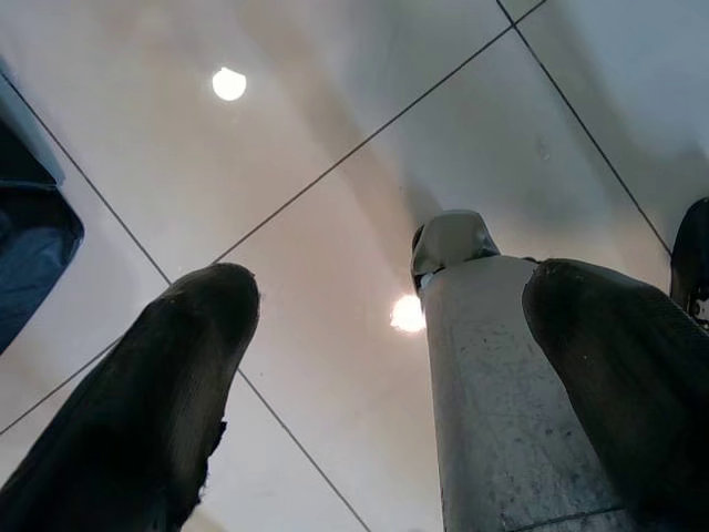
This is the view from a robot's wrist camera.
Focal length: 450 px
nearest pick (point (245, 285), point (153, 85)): Point (245, 285)
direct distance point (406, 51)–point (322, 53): 10.6 cm
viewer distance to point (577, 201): 58.8 cm
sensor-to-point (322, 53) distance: 56.9 cm
